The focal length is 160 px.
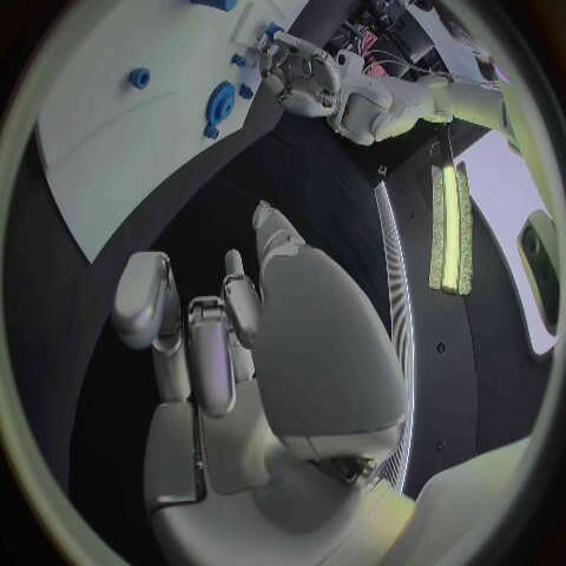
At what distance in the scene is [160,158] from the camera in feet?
0.50

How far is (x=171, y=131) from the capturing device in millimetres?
139

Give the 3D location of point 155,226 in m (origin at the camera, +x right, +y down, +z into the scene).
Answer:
(-0.228, -0.083, 0.237)

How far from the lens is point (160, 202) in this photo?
0.21 metres

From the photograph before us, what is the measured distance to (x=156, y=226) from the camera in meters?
0.24

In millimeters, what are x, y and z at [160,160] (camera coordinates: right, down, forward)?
(-157, -131, 155)

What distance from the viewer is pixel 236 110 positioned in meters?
0.25

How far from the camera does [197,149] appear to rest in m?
0.22

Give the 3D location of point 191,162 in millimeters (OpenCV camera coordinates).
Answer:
(-159, -177, 235)

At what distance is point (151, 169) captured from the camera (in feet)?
0.48

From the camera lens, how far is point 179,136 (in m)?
0.16

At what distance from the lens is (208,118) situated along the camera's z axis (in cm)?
18.7
